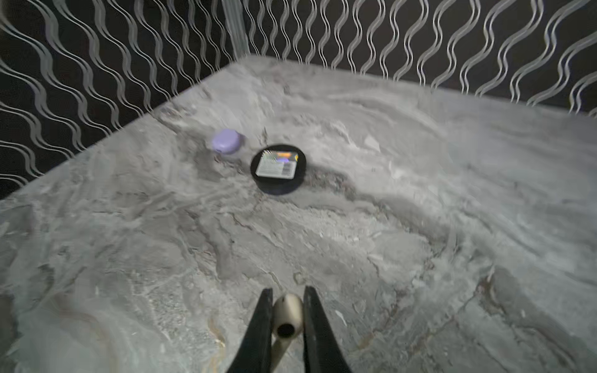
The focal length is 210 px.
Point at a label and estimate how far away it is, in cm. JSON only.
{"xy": [276, 165], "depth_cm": 30.2}
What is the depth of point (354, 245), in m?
0.241
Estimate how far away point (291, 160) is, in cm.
30.5
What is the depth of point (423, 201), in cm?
26.9
